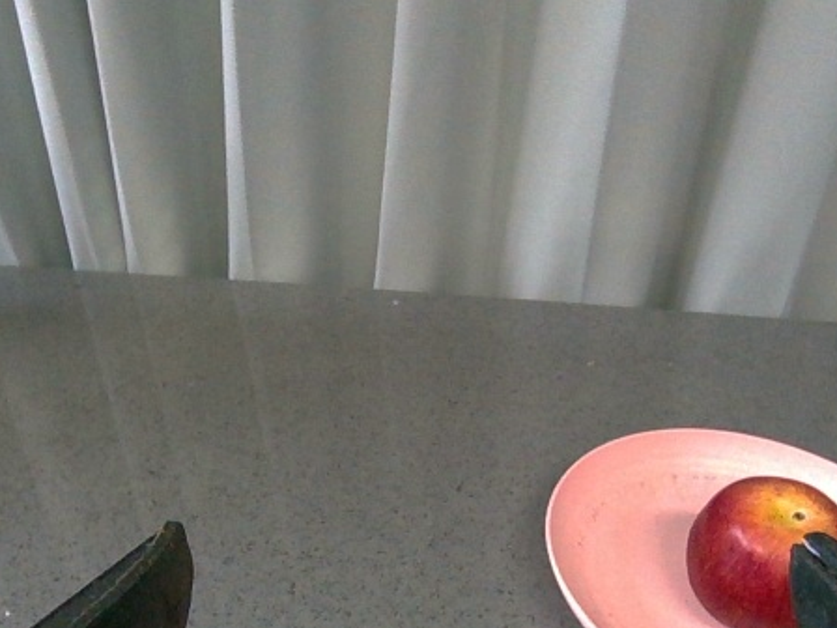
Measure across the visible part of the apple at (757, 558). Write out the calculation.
Real span ≈ 8.1 cm
Edge pixels: (716, 616), (810, 486)
Span in pixels = √((810 − 716)² + (616 − 486)²) = 160 px
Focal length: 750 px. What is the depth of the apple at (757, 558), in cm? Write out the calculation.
Distance from the camera = focal length × real span / span in pixels = 750 × 8.1 / 160 = 38.0 cm
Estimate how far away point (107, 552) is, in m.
0.434
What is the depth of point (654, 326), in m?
0.701
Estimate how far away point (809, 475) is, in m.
0.471
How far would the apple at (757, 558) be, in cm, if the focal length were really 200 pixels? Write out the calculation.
Distance from the camera = focal length × real span / span in pixels = 200 × 8.1 / 160 = 10.1 cm
